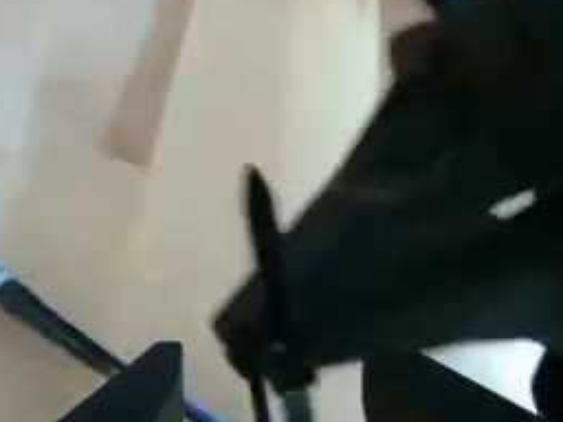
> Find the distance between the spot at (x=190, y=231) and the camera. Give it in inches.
9.5in
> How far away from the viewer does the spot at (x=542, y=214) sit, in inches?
5.3in
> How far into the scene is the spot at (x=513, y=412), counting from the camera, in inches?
3.2in
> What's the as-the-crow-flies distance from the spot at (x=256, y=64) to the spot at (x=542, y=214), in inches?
7.4in
